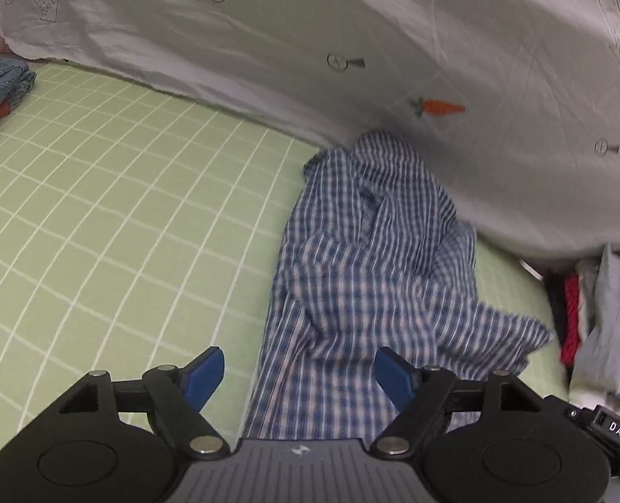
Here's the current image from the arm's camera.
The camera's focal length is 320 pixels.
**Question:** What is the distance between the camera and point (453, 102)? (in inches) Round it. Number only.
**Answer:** 14

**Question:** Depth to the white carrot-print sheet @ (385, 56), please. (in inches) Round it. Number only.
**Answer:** 13

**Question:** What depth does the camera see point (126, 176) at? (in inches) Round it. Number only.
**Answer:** 11

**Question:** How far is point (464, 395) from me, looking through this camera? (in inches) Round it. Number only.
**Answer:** 3

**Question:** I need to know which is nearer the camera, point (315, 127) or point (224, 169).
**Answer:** point (224, 169)

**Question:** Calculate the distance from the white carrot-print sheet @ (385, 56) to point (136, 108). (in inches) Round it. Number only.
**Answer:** 13

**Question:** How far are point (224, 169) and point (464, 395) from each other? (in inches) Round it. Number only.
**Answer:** 13

